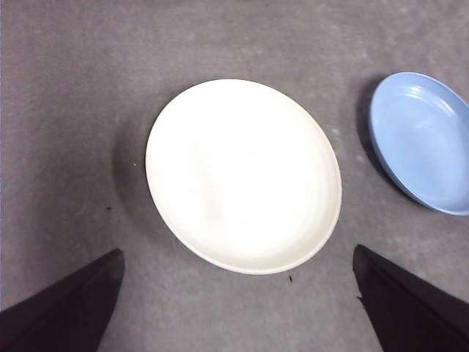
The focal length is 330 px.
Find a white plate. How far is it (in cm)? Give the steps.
Pixel: (243, 176)
Edges: (169, 102), (318, 251)
Apparent size = √((318 - 169)² + (251 - 102)²) = 211 px
True size ≈ 20.1 cm
Distance = focal length × true size / apparent size = 330 × 20.1 / 211 = 31.4 cm
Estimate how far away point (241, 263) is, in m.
0.292
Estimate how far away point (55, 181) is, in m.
0.289
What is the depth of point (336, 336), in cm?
32.0
